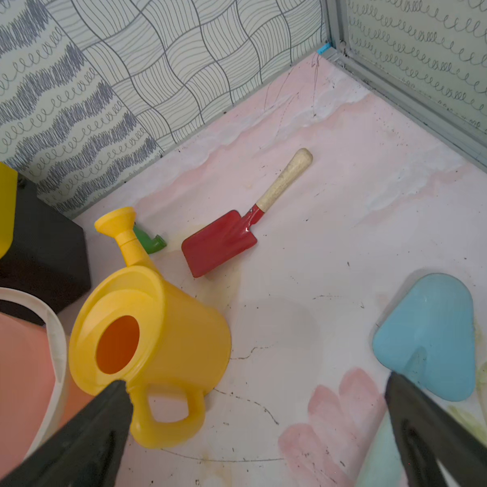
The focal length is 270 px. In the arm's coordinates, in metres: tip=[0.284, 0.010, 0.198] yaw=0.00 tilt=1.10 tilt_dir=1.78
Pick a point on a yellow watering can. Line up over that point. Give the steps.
Yellow watering can: at (149, 337)
Where the gripper would land: (334, 419)
Gap right in the picture ≈ -0.108 m
Gap up in the picture ≈ 0.043 m
Picture right, in the arm's axes = (cos(yaw), sin(yaw)) = (cos(0.00), sin(0.00)) = (1.000, 0.000)
Picture up, in the arm's axes = (-sin(yaw), cos(yaw)) = (0.000, 1.000)
Move = gap right × picture right + gap up × picture up = -0.108 × (1.000, 0.000) + 0.043 × (0.000, 1.000) = (-0.108, 0.043) m
Target = tip + move = (0.284, 0.010) + (-0.108, 0.043) = (0.176, 0.053) m
Distance to move = √((-0.108)² + 0.043²) = 0.116 m
Lined up already (within 0.02 m)? 0.116 ≥ 0.02, so no
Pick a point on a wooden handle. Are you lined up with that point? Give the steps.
Wooden handle: at (300, 163)
Where the gripper would land: (334, 419)
Gap right in the picture ≈ 0.005 m (measured parallel to the ground, though from here the point appears left of the landing spot)
Gap up in the picture ≈ 0.248 m
Picture right, in the arm's axes = (cos(yaw), sin(yaw)) = (cos(0.00), sin(0.00)) = (1.000, 0.000)
Picture up, in the arm's axes = (-sin(yaw), cos(yaw)) = (0.000, 1.000)
Move = gap right × picture right + gap up × picture up = 0.005 × (1.000, 0.000) + 0.248 × (0.000, 1.000) = (0.005, 0.248) m
Target = tip + move = (0.284, 0.010) + (0.005, 0.248) = (0.289, 0.258) m
Distance to move = √(0.005² + 0.248²) = 0.248 m
Lined up (within 0.02 m)? 0.248 ≥ 0.02, so no
